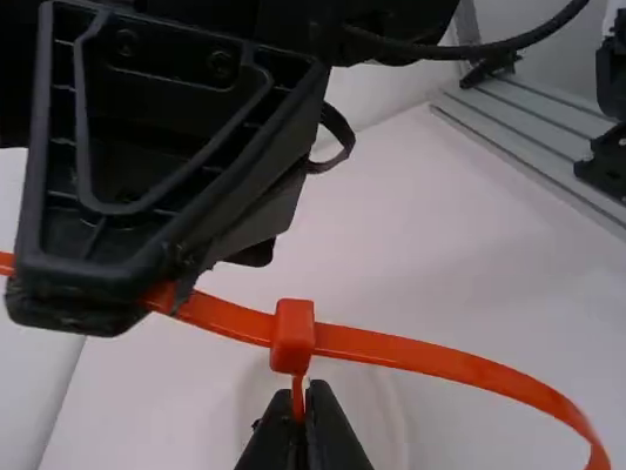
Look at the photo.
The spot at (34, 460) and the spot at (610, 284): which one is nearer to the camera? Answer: the spot at (610, 284)
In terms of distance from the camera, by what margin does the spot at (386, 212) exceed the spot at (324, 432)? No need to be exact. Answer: 57 centimetres
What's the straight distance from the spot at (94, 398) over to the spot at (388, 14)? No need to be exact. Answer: 57 centimetres
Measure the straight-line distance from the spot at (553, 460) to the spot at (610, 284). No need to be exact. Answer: 17 centimetres
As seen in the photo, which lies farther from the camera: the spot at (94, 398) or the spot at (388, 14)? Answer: the spot at (94, 398)
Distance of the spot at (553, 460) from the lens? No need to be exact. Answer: 31 centimetres
